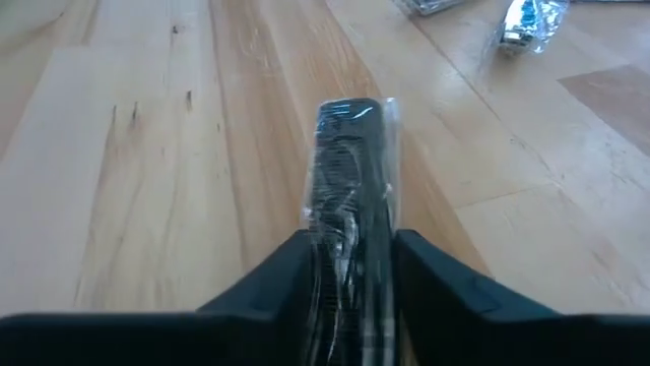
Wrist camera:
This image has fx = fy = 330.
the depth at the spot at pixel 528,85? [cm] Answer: The depth of the spot at pixel 528,85 is 12.4 cm.
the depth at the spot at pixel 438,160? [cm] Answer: The depth of the spot at pixel 438,160 is 10.5 cm.
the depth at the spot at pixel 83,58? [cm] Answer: The depth of the spot at pixel 83,58 is 13.2 cm.
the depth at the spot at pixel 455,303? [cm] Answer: The depth of the spot at pixel 455,303 is 6.5 cm.
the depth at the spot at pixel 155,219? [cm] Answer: The depth of the spot at pixel 155,219 is 9.4 cm.
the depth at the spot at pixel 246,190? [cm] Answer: The depth of the spot at pixel 246,190 is 9.8 cm.
